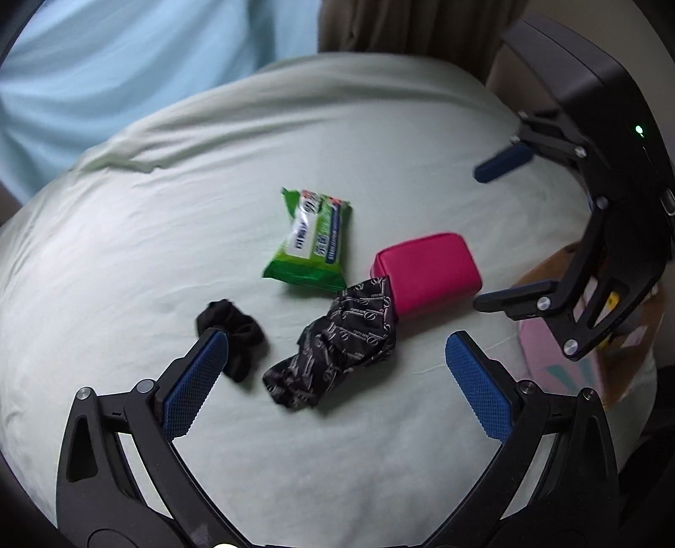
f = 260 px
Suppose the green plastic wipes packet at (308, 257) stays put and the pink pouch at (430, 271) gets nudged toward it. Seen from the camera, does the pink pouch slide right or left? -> left
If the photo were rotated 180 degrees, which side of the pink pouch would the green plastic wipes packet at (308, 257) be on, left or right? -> right
